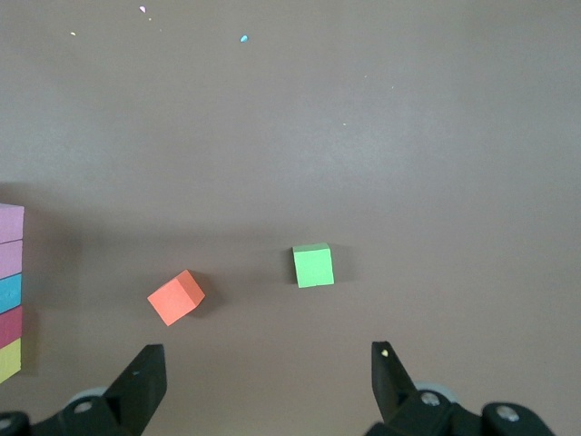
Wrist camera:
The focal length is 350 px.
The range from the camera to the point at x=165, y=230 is 62.3 cm.
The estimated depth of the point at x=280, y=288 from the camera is 63.2 cm.
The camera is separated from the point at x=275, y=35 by 58.4 cm.
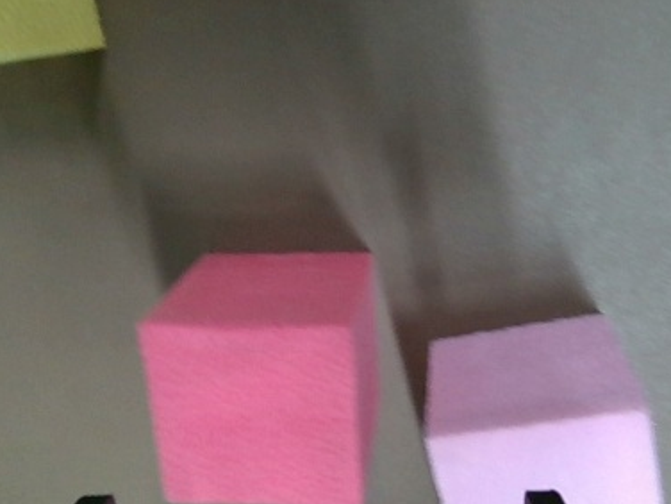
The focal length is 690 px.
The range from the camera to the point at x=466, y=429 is 19.0 cm.
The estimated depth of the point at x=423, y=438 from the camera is 25.7 cm.
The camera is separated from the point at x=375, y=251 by 23.6 cm.
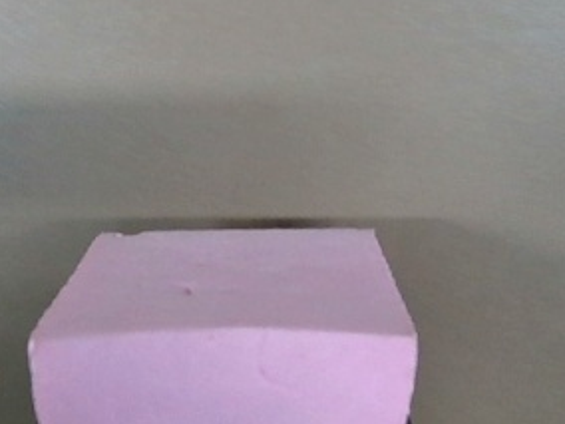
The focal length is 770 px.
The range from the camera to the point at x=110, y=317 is 12.6 cm.
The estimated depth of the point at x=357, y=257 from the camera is 15.8 cm.
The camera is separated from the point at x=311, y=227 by 21.3 cm.
